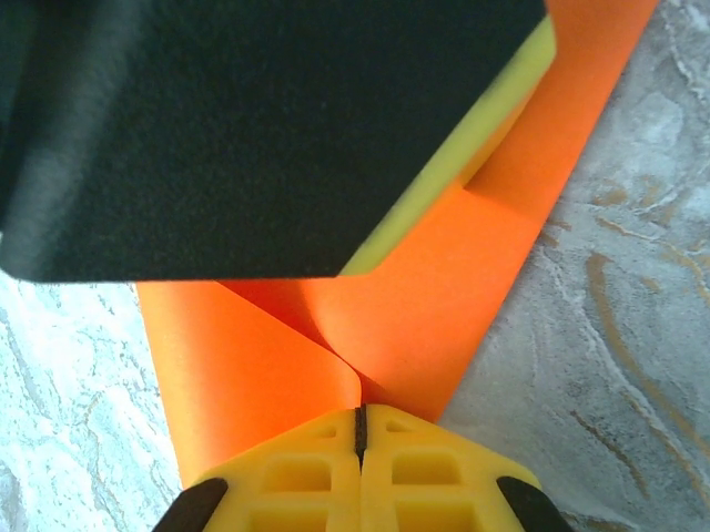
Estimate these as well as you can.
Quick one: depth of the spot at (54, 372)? Roughly 5.4 inches.
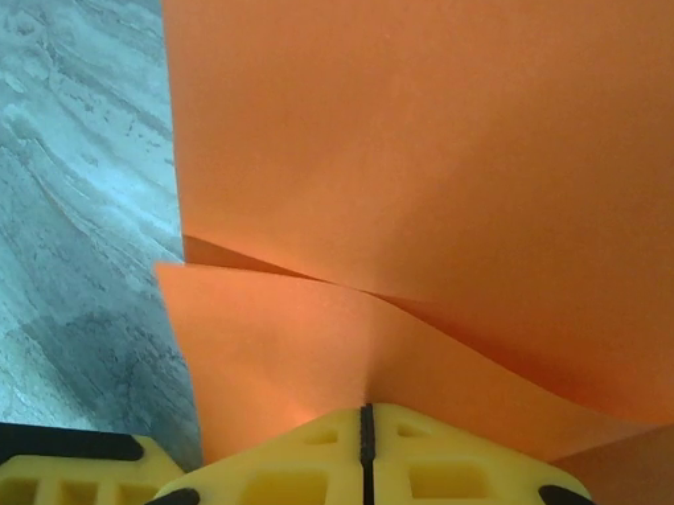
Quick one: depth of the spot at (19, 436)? Roughly 4.5 inches.
